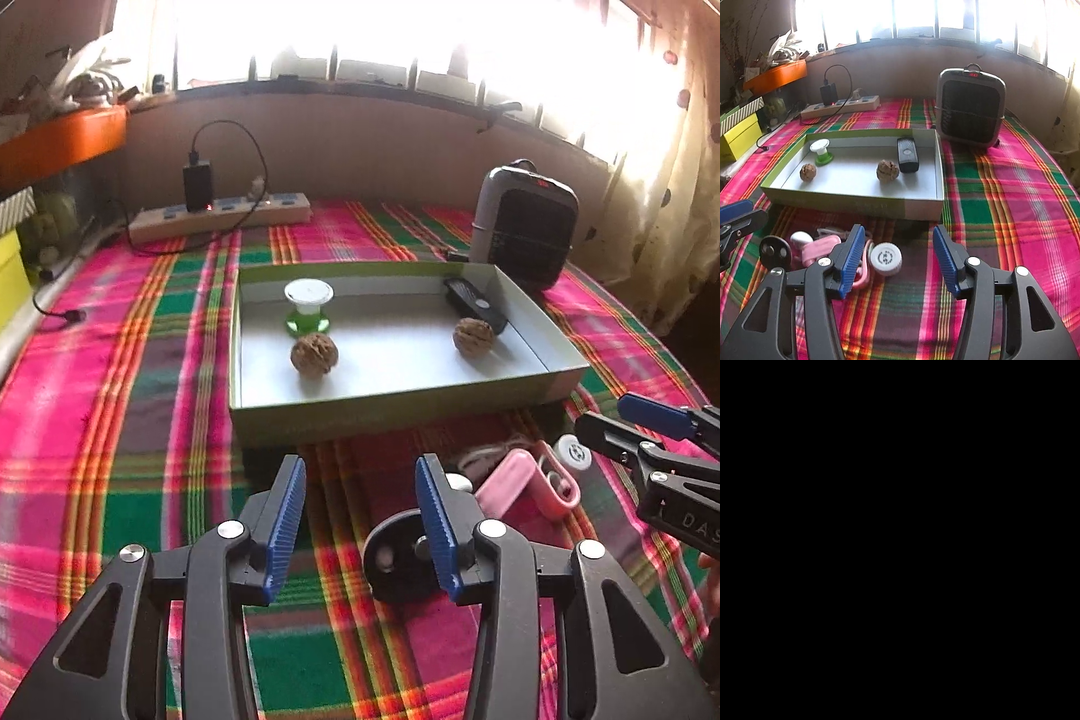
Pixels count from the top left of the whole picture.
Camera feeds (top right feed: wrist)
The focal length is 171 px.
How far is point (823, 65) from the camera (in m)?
0.496
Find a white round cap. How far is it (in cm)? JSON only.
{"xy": [886, 258], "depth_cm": 13.5}
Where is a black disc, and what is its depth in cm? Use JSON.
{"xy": [775, 252], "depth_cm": 13.2}
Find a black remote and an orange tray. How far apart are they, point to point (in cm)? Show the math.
Black remote: at (907, 154), depth: about 23.0 cm
Orange tray: at (776, 73), depth: about 36.7 cm
Offset in the image plane: about 53.0 cm
Depth offset = 36.7 - 23.0 = 13.7 cm
Straight-line distance = sqrt(offset in the image plane^2 + depth offset^2) = sqrt(53.0^2 + 13.7^2) = 54.7 cm
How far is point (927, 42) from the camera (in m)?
0.399
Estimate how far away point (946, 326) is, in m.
0.101
